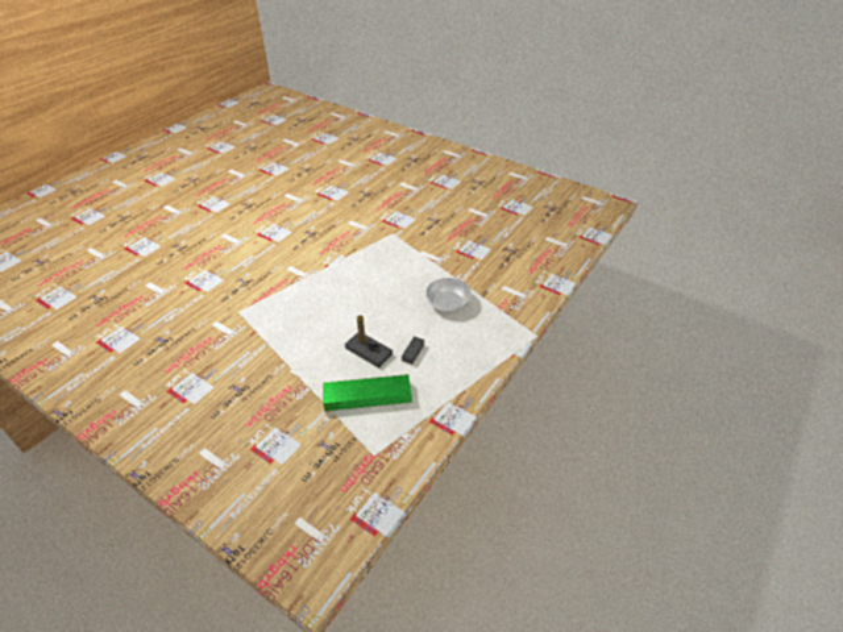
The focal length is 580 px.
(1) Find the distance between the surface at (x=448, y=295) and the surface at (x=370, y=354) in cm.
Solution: roughly 20.5cm
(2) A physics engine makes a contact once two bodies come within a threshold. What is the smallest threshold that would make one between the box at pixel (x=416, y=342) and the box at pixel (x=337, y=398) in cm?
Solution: roughly 3.6cm
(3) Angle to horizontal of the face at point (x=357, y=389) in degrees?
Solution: roughly 0°
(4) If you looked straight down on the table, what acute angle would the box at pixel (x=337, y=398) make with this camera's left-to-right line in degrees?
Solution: roughly 7°
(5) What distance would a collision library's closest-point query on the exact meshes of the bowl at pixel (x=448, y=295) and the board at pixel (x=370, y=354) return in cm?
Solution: roughly 11.9cm
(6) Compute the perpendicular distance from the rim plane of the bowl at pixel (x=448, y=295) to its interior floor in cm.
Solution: roughly 2.1cm
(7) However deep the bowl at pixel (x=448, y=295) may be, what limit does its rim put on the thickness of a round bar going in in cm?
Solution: roughly 8.1cm
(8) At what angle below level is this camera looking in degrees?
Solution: roughly 44°
